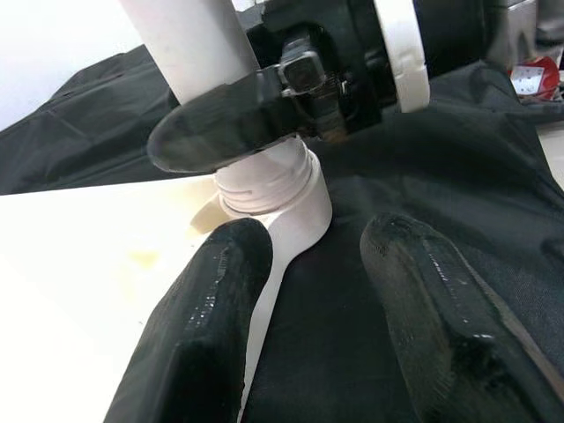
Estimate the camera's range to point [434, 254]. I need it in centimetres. 6.8 centimetres
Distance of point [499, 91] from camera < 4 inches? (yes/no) No
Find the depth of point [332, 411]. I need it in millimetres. 140 millimetres
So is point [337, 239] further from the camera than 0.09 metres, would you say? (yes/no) Yes
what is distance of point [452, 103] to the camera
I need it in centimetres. 26.3 centimetres
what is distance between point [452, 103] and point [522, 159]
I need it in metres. 0.081 metres
